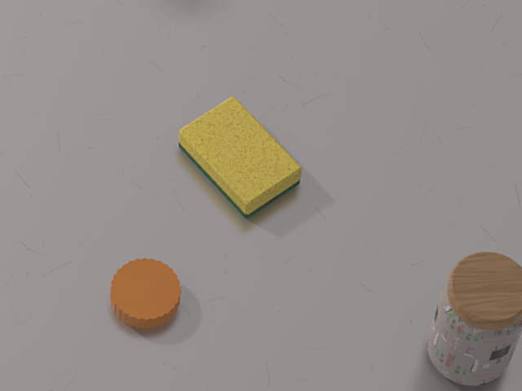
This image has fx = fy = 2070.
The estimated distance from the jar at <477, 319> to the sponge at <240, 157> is 0.27 metres.
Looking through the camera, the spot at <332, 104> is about 1.80 metres away.
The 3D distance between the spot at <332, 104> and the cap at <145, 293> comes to 0.26 metres.
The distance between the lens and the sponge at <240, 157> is 1.74 metres.
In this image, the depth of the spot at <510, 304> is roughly 1.58 metres.
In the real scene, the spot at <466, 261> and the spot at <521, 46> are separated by 0.32 metres, point to point.
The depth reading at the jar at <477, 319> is 1.58 metres.
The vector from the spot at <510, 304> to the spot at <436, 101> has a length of 0.28 metres.
